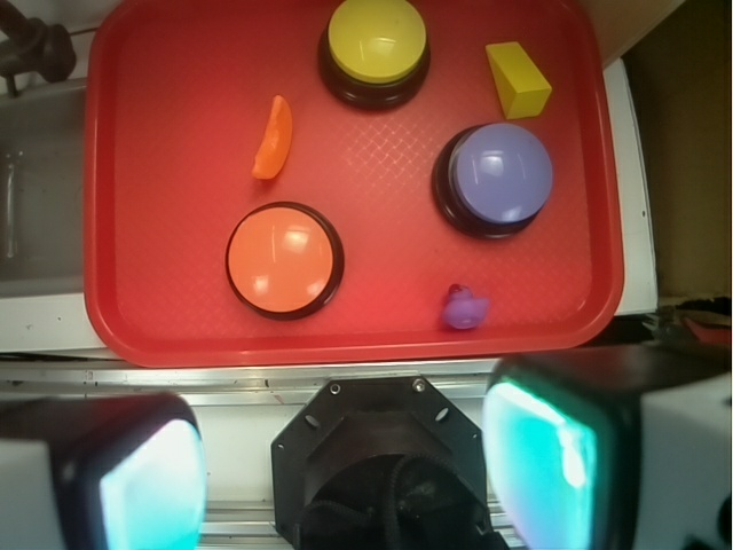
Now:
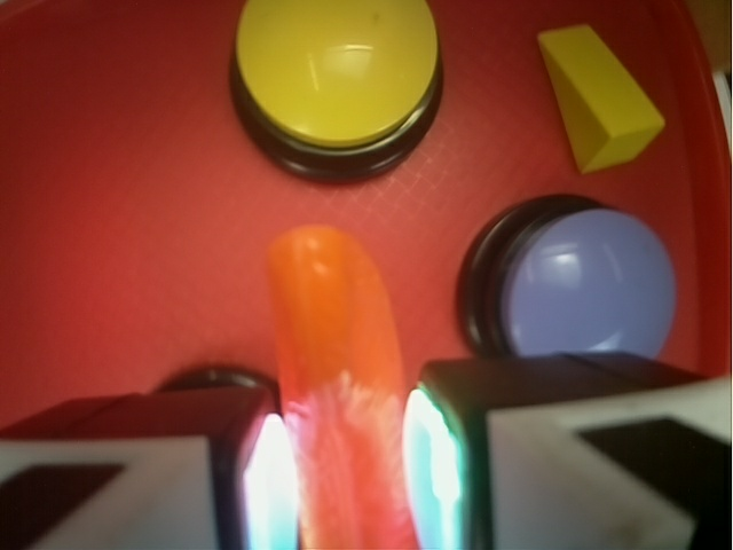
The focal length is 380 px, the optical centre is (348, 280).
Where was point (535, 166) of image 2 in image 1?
[479, 113]
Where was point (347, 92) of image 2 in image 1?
[379, 56]
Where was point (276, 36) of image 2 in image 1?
[347, 27]
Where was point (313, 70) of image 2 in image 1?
[363, 45]
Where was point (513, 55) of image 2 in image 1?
[470, 54]
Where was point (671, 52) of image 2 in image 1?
[567, 57]
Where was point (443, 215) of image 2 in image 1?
[426, 134]
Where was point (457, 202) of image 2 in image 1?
[434, 128]
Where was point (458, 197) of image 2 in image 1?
[435, 125]
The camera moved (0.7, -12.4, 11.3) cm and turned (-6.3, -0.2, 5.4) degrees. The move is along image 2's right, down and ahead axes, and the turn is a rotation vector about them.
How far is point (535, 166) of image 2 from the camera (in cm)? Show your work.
Match in image 1: (479, 113)
Lens distortion: small
Corrected for the turn = (479, 113) rotated by (6.3, 0.2, -5.4) degrees = (469, 47)
Shift in y = 47 − 166 = -119 px
Pixels from centre = 47 − 280 = -233 px
Depth = (focal length × move down − pixels from centre × move ahead) / shift = (380 × (-12.4) − (-233) × 11.3) / (-119) = (-4712 − (-2632.9)) / (-119) = -2079.1 / (-119) = 17.5 cm
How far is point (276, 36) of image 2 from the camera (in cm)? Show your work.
Match in image 1: (347, 27)
Lens distortion: too large to triangulate
Estimated depth ≈ 13.3 cm
